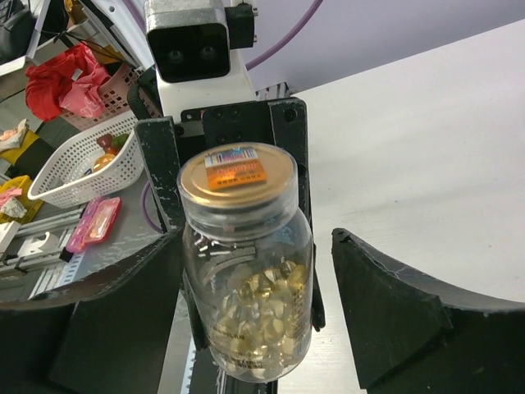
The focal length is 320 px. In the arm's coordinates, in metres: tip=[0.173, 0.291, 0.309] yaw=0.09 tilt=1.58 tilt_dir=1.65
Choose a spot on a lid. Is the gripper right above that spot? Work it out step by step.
Lid: at (238, 188)
Where the gripper would land: (361, 366)
Offset right in the picture: about 0.015 m (measured in the arm's xy plane; from this camera angle, the point appears left of the landing spot)
Offset up in the picture: about -0.016 m (measured in the arm's xy plane; from this camera angle, the point appears above the landing spot)
Picture right, in the arm's axes = (cos(yaw), sin(yaw)) = (cos(0.09), sin(0.09)) = (0.996, 0.090)
Picture up, in the arm's axes = (-sin(yaw), cos(yaw)) = (-0.090, 0.996)
Move = offset right * picture right + offset up * picture up = 0.015 * (0.996, 0.090) + (-0.016) * (-0.090, 0.996) = (0.016, -0.015) m
New position = tip + move = (0.173, 0.291) + (0.016, -0.015) = (0.189, 0.276) m
Distance to move = sqrt(0.016^2 + (-0.015)^2) = 0.022 m
Lined up (within 0.02 m)? 0.022 >= 0.02, so no
